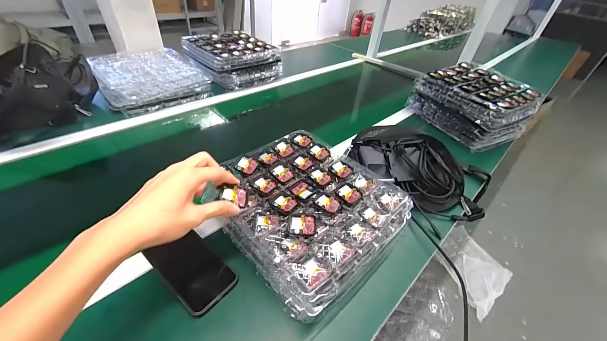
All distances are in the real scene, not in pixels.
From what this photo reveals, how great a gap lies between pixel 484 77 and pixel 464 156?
0.31 m

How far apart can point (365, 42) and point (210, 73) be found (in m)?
0.95

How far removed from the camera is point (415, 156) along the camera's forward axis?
0.58m

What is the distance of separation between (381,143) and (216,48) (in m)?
0.67

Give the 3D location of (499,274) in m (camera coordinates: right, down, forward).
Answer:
(0.920, 0.490, 1.201)

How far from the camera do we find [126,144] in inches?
29.88

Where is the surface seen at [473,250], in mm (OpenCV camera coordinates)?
(885, 415, 1329)

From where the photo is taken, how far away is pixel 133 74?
31.48 inches

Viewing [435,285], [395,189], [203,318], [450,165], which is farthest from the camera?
[435,285]

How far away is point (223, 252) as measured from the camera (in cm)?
42.7

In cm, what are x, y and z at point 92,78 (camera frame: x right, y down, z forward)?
(-61.6, -26.8, 74.5)

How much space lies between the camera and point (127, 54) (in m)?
0.90

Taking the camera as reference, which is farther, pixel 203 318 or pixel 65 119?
pixel 65 119

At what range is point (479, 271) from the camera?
1.24 meters

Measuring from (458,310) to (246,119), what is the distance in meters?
1.18

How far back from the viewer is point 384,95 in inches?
56.49

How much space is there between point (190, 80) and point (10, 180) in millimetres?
525

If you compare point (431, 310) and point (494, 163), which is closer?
point (494, 163)

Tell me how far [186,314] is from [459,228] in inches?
59.42

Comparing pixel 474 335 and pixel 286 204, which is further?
pixel 474 335

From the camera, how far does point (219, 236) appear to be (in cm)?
45.8

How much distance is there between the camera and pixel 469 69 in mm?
918

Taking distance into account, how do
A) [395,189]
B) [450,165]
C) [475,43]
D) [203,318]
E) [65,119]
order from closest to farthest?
[203,318] → [395,189] → [450,165] → [65,119] → [475,43]
